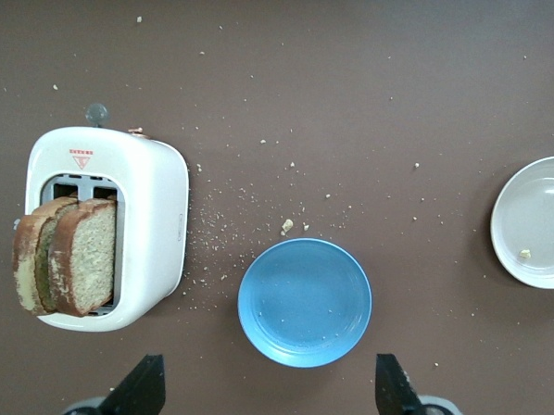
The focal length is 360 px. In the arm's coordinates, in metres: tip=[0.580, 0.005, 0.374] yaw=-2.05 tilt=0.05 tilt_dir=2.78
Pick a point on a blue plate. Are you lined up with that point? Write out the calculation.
Blue plate: pixel (304, 301)
Going straight down, the gripper lands at: (286, 233)
Offset right in the image: about 0.026 m
Offset up in the image: about -0.104 m
Image right, in the arm's axes = (cos(yaw), sin(yaw)) = (cos(-2.05), sin(-2.05)) = (-0.461, -0.887)
Image up, in the arm's axes = (-sin(yaw), cos(yaw)) = (0.887, -0.461)
Move = offset right * image right + offset up * image up = 0.026 * (-0.461, -0.887) + (-0.104) * (0.887, -0.461) = (-0.104, 0.025) m
Target = tip + move = (0.580, 0.005) + (-0.104, 0.025) = (0.476, 0.030) m
Distance to move = sqrt((-0.104)^2 + 0.025^2) = 0.107 m
Lined up (within 0.02 m)? 0.107 >= 0.02, so no
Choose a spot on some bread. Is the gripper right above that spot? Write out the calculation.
Bread: pixel (83, 240)
Going straight down, the gripper lands at: (286, 233)
Offset right in the image: about -0.182 m
Offset up in the image: about 0.031 m
Image right, in the arm's axes = (cos(yaw), sin(yaw)) = (cos(-2.05), sin(-2.05)) = (-0.461, -0.887)
Image up, in the arm's axes = (-sin(yaw), cos(yaw)) = (0.887, -0.461)
Move = offset right * image right + offset up * image up = -0.182 * (-0.461, -0.887) + 0.031 * (0.887, -0.461) = (0.111, 0.147) m
Target = tip + move = (0.580, 0.005) + (0.111, 0.147) = (0.691, 0.152) m
Distance to move = sqrt(0.111^2 + 0.147^2) = 0.184 m
Lined up (within 0.02 m)? 0.184 >= 0.02, so no
